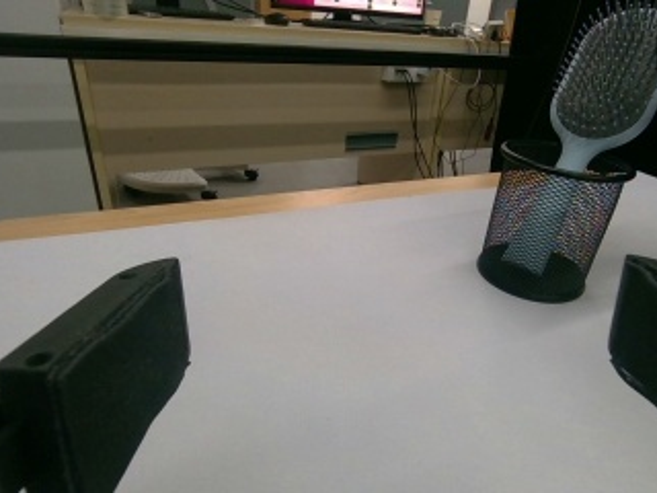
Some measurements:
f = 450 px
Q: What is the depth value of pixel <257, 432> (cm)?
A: 20.8 centimeters
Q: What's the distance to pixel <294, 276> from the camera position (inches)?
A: 13.1 inches
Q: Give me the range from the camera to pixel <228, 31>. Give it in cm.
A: 123.9 centimeters
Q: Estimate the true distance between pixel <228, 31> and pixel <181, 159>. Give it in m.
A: 0.398 meters
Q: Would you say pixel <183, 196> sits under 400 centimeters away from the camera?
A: Yes
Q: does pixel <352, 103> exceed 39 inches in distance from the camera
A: Yes
